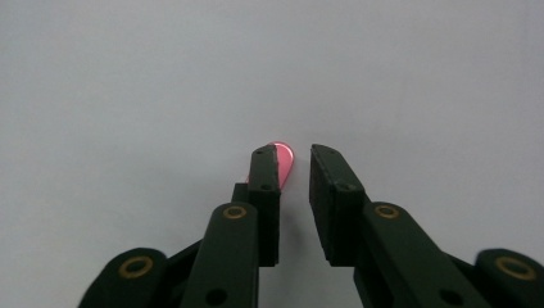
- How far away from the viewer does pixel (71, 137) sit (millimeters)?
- Maybe 131 mm.
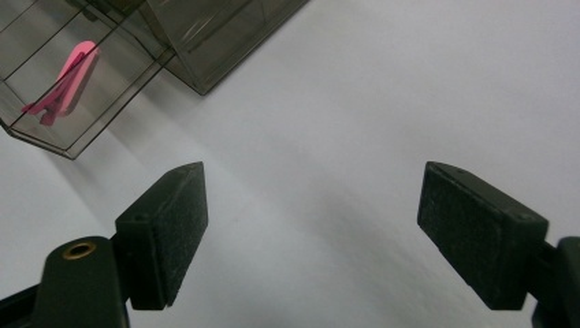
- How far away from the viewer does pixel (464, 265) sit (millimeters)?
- Maybe 77 mm.
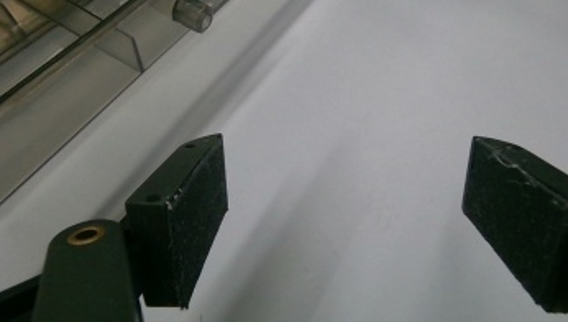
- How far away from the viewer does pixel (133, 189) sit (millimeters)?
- Maybe 146 mm.
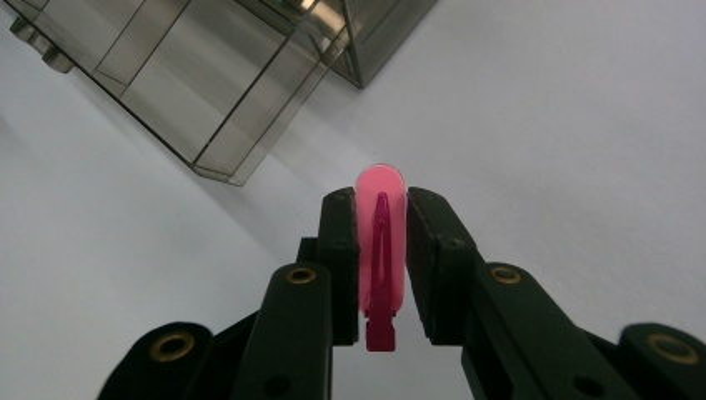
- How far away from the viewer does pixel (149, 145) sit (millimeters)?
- Maybe 200 mm.
